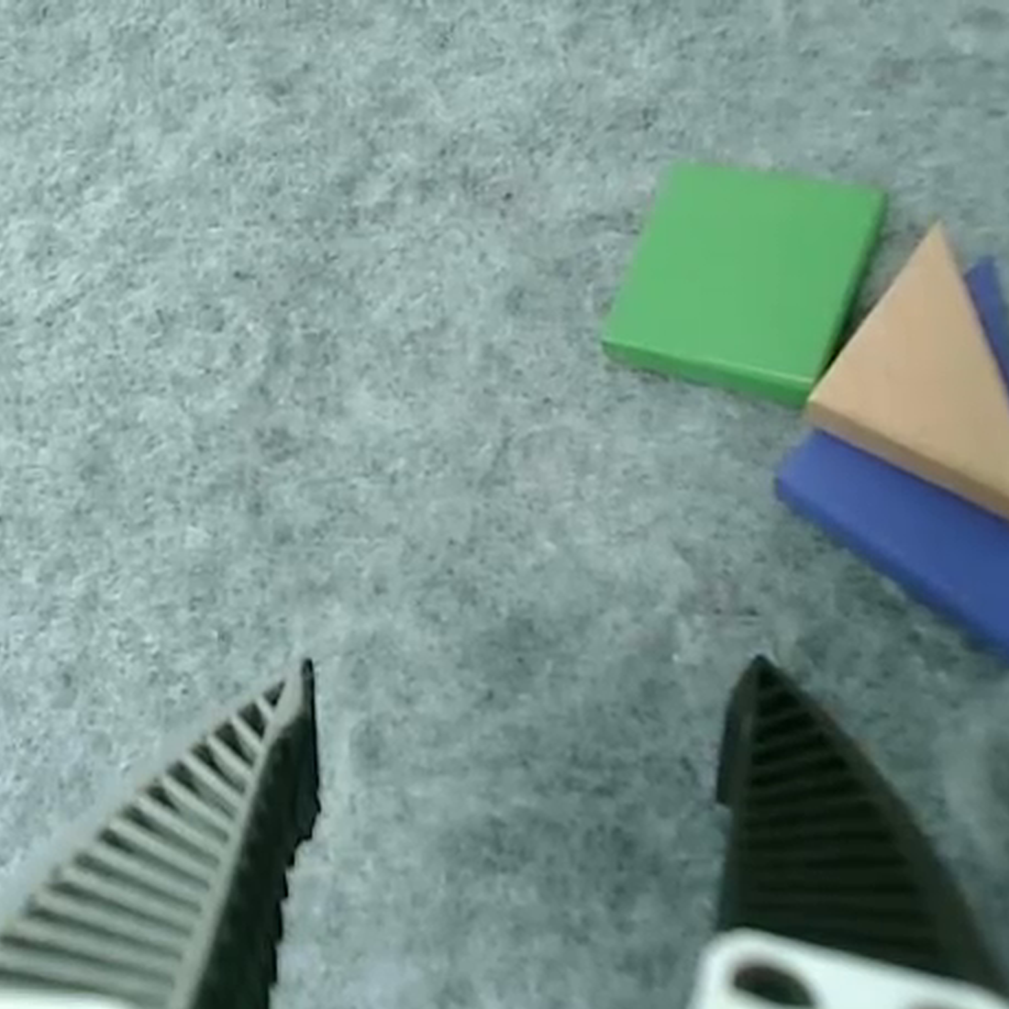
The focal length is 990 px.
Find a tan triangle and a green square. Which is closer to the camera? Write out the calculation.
Tan triangle: at (913, 394), depth ≈ 14.2 cm
Green square: at (748, 264), depth ≈ 16.3 cm
Compare the depths: 14.2 < 16.3
Answer: tan triangle
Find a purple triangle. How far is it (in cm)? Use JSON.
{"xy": [981, 570], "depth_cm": 13.9}
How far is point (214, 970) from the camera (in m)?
0.078
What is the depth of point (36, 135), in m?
0.236
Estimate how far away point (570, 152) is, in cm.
19.1
